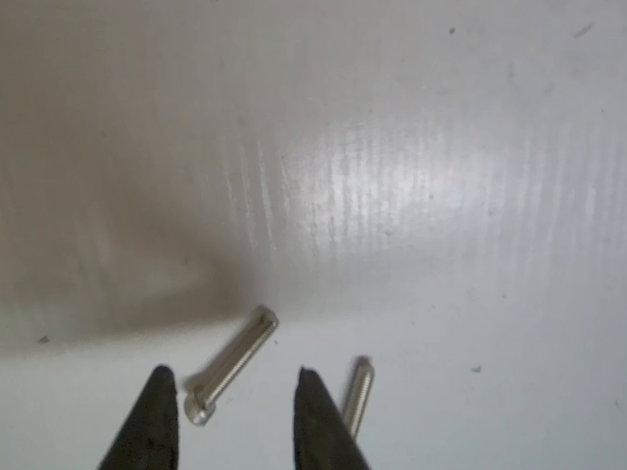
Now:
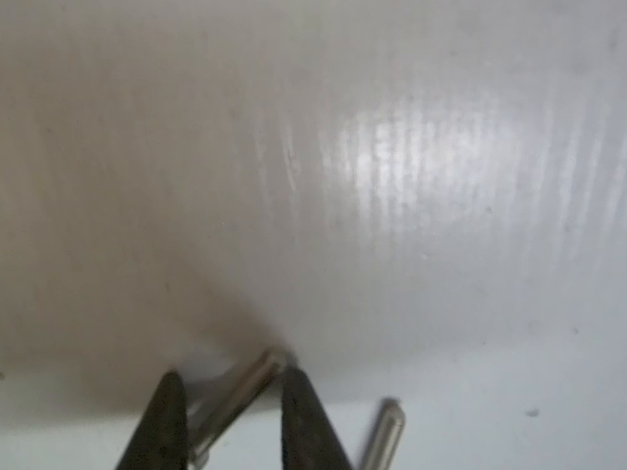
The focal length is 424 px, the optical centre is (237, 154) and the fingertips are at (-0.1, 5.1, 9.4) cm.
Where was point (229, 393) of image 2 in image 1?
[231, 349]
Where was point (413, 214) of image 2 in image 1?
[375, 201]
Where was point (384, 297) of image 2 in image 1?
[354, 266]
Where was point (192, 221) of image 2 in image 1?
[207, 204]
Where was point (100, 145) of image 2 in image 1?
[140, 145]
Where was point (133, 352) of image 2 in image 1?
[154, 313]
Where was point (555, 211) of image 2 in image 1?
[481, 199]
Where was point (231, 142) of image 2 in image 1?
[239, 144]
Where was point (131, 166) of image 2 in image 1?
[163, 161]
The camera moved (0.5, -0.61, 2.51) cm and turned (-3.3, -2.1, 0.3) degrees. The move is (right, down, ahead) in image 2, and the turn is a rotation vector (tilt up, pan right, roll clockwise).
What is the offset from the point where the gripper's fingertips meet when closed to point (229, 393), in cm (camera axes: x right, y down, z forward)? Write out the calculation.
In image 1: (231, 349)
Lens distortion: small
Without the rotation = (231, 349) rotated by (3.3, 2.1, -0.3) degrees = (247, 320)
Shift in y = 320 − 393 = -73 px
Pixels from centre = 320 − 154 = 166 px
Depth = (focal length × move down − pixels from centre × move ahead) ÷ shift = (424 × (-0.61) − 166 × 2.51) ÷ (-73) = (-258.64 − 416.66) ÷ (-73) = -675.3 ÷ (-73) = 9.3 cm
Right of the camera ≈ -0.2 cm
Down from the camera ≈ 4.9 cm
From the fingertips = (right, down, depth) − fingertips = (-0.2, 4.9, 9.3) − (-0.1, 5.1, 9.4) = (-0.1, -0.2, -0.1) cm
Between the fingers? yes
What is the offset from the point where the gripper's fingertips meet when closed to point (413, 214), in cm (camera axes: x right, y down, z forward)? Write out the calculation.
In image 1: (375, 201)
Lens distortion: small
Without the rotation = (375, 201) rotated by (3.3, 2.1, -0.3) degrees = (392, 176)
Shift in y = 176 − 214 = -38 px
Pixels from centre = 176 − 154 = 22 px
Depth = (focal length × move down − pixels from centre × move ahead) ÷ shift = (424 × (-0.61) − 22 × 2.51) ÷ (-38) = (-258.64 − 55.22) ÷ (-38) = -313.86 ÷ (-38) = 8.3 cm
Right of the camera = (x − centre x) × depth ÷ focal length = (413 − 237) × 8.3 ÷ 424 = 3.4 cm
Down from the camera = (y − centre y) × depth ÷ focal length = (214 − 154) × 8.3 ÷ 424 = 1.2 cm
From the fingertips = (right, down, depth) − fingertips = (3.4, 1.2, 8.3) − (-0.1, 5.1, 9.4) = (3.5, -3.9, -1.1) cm
Between the fingers? no
